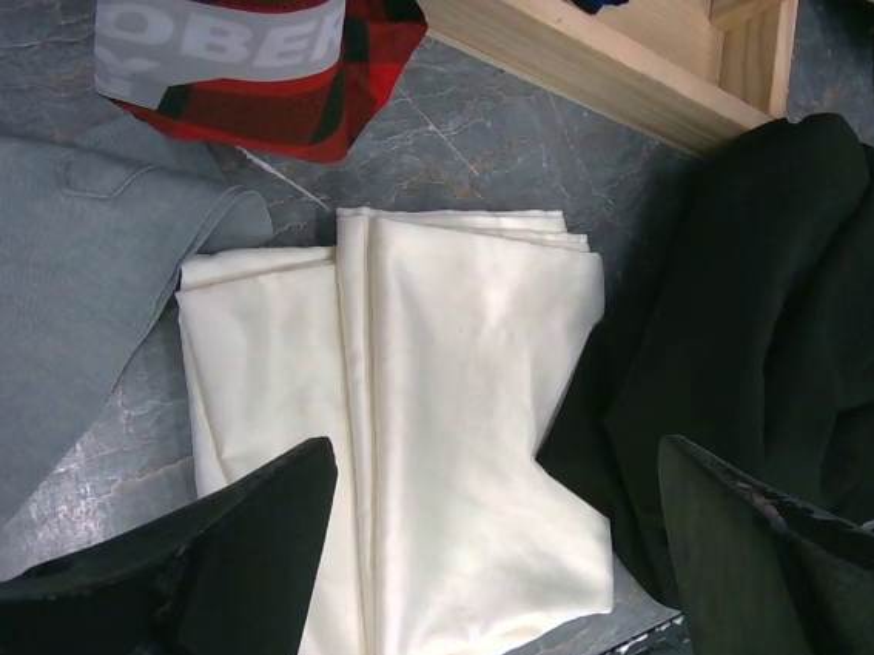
What horizontal direction, left or right, takes the black fabric seen at 796,339 to the cream cloth seen at 423,345 in this picture?
left
Hey, if I nudge the gripper 30 cm forward, are the fingertips going to end up short of the black fabric seen at 796,339?
no
